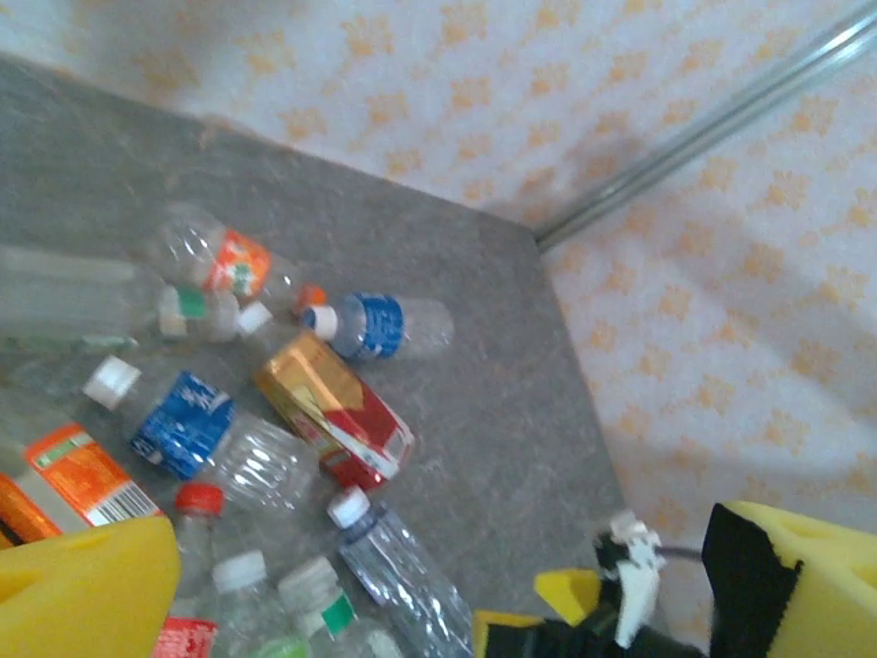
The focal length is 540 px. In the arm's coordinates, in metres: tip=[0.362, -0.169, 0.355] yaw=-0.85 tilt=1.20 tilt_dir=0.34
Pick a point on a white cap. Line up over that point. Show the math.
White cap: pixel (114, 377)
Where the gripper would land: (33, 641)
Error right in the image: about -0.015 m (measured in the arm's xy plane; from this camera angle, the point appears right of the landing spot)
Error up in the image: about 0.145 m
Image right, in the arm's axes = (cos(yaw), sin(yaw)) = (cos(-0.85), sin(-0.85)) = (0.660, -0.751)
Image up, in the arm's axes = (-sin(yaw), cos(yaw)) = (0.751, 0.660)
Move = error right * image right + error up * image up = -0.015 * (0.660, -0.751) + 0.145 * (0.751, 0.660) = (0.099, 0.107) m
Target = tip + move = (0.362, -0.169) + (0.099, 0.107) = (0.461, -0.062) m
Length of the move = sqrt(0.099^2 + 0.107^2) = 0.146 m
Lined up to begin with (within 0.02 m)? 0.146 >= 0.02, so no
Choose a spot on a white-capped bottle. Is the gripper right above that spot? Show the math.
White-capped bottle: pixel (366, 328)
Where the gripper would land: (33, 641)
Error right in the image: about 0.163 m
Error up in the image: about 0.254 m
Image right, in the arm's axes = (cos(yaw), sin(yaw)) = (cos(-0.85), sin(-0.85)) = (0.660, -0.751)
Image up, in the arm's axes = (-sin(yaw), cos(yaw)) = (0.751, 0.660)
Move = error right * image right + error up * image up = 0.163 * (0.660, -0.751) + 0.254 * (0.751, 0.660) = (0.298, 0.045) m
Target = tip + move = (0.362, -0.169) + (0.298, 0.045) = (0.660, -0.124) m
Length of the move = sqrt(0.298^2 + 0.045^2) = 0.301 m
Lined up (within 0.02 m)? 0.301 >= 0.02, so no
